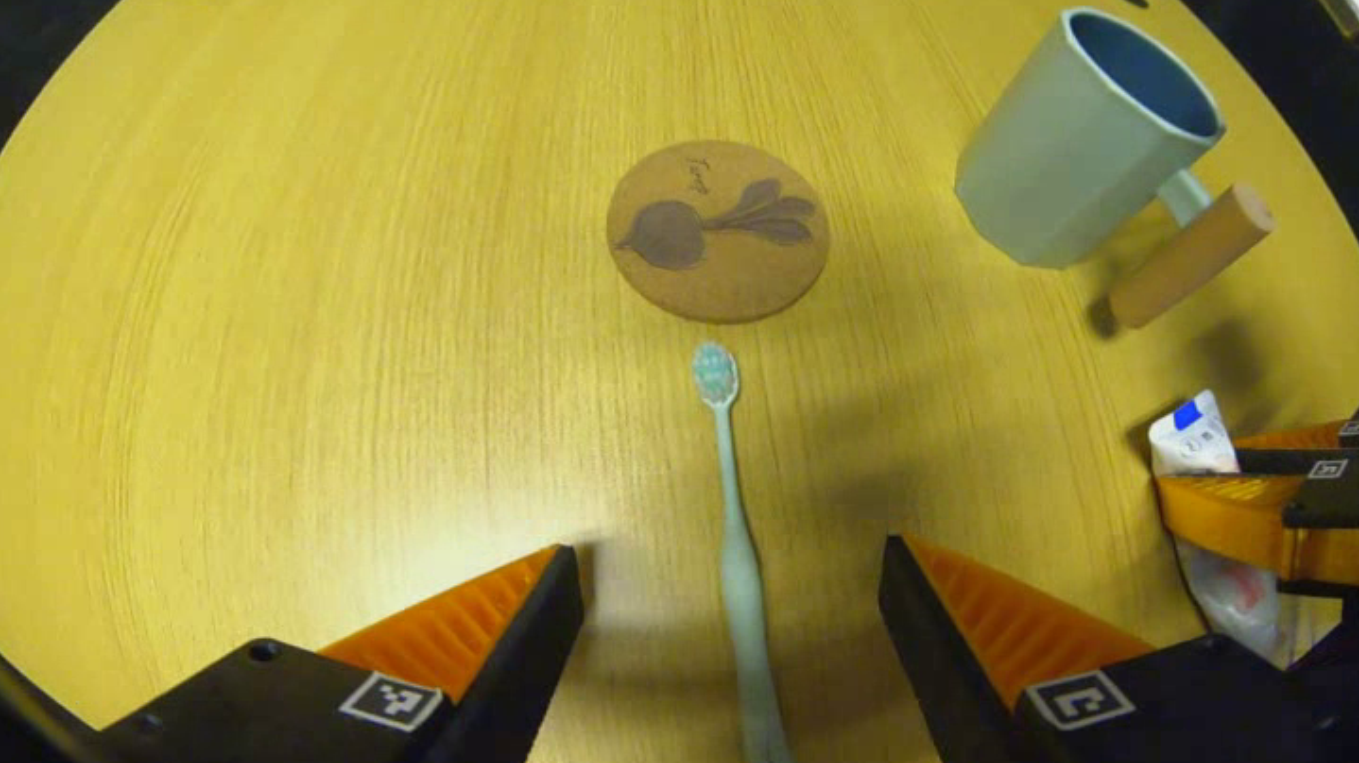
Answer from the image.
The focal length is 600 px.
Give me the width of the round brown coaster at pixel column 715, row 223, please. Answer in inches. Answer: 3.2 inches
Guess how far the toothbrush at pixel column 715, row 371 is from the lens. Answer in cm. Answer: 18.6 centimeters
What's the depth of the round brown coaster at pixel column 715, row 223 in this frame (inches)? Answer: 8.5 inches
